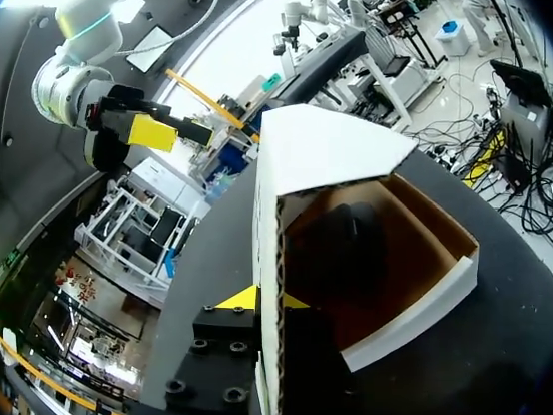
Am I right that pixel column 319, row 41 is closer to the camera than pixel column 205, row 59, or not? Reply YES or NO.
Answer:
YES
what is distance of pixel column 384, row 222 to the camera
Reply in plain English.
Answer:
Judging by eye, pixel column 384, row 222 is 0.15 m from the camera.
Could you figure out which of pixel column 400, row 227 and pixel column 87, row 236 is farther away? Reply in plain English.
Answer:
Comparing pixel column 400, row 227 with pixel column 87, row 236, the object at greater depth is pixel column 87, row 236.
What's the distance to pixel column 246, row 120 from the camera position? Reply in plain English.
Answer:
The depth of pixel column 246, row 120 is 4.13 m.
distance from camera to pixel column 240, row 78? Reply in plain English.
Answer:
The depth of pixel column 240, row 78 is 3.93 m.
